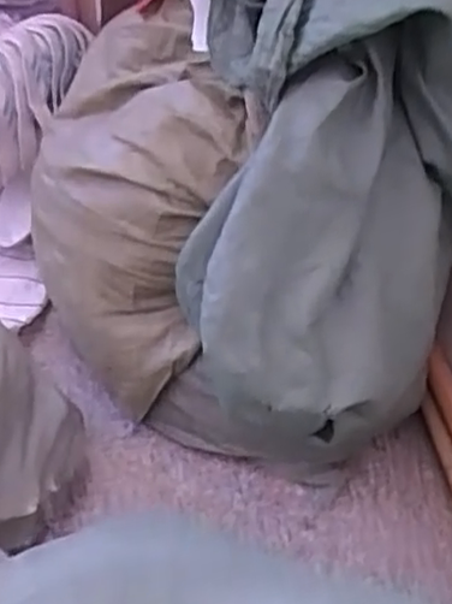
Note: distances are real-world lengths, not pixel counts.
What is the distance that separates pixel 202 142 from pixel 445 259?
1.310 ft

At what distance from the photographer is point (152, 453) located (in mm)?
1279

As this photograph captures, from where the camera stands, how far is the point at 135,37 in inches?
49.08

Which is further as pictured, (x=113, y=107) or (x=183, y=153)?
(x=113, y=107)

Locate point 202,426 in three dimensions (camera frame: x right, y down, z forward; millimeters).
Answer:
(-38, 204, 1289)

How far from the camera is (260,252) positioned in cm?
102.2

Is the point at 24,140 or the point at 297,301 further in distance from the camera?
the point at 24,140

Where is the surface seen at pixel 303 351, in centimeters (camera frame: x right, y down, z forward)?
(10.3, 6.6, 103.3)

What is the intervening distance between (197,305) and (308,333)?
0.165 metres

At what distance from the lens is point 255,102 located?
1.069m

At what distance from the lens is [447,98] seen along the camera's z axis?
3.342 ft

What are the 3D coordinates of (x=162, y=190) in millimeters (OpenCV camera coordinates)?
(-91, -161, 1126)

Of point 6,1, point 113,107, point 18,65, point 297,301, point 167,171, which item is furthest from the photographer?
point 6,1

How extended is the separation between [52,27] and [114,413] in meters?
0.734

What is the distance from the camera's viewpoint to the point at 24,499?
1.108 metres

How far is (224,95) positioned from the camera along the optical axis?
1.123m

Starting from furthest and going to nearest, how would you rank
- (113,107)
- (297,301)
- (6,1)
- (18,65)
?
(6,1) → (18,65) → (113,107) → (297,301)

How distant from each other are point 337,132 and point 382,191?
0.343ft

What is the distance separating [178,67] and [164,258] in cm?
28.5

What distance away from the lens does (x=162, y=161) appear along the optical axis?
112.9cm

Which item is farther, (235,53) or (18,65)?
(18,65)

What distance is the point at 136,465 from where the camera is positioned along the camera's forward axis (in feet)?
4.181

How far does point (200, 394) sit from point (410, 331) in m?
0.391
